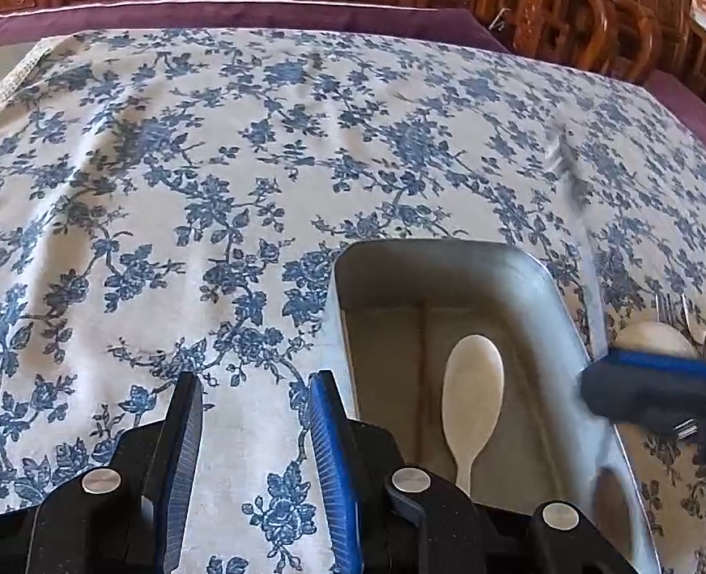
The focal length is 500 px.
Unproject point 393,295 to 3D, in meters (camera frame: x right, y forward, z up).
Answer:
(0.023, 0.287, -0.005)

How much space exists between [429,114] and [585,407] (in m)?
0.406

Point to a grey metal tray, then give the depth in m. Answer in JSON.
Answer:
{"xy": [533, 319], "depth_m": 0.277}

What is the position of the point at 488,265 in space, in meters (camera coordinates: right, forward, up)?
(0.078, 0.279, 0.011)

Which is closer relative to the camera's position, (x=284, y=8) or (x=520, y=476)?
(x=520, y=476)

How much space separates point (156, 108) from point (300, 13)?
29.40 inches

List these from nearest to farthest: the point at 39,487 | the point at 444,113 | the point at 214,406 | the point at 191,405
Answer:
the point at 191,405
the point at 39,487
the point at 214,406
the point at 444,113

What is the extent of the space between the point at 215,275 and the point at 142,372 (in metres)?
0.080

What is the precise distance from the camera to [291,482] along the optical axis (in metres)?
0.215

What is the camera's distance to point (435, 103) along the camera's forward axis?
0.509 meters

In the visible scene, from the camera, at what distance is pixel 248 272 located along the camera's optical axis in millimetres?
299

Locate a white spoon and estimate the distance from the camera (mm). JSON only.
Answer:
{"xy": [474, 401], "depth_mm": 244}

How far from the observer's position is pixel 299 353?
266mm

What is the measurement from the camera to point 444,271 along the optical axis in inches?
11.03

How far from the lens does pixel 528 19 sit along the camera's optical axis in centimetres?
99.1

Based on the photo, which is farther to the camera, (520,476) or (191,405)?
(520,476)

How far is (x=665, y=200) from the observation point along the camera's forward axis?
47.3 centimetres

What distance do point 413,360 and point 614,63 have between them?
0.952 m

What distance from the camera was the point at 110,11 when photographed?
3.080ft
